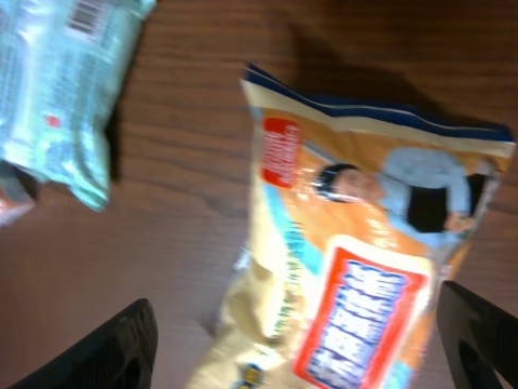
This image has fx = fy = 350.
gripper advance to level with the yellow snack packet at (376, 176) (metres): 0.062
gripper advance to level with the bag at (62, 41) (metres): 0.114
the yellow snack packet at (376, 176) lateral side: right
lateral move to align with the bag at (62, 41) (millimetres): left: 111
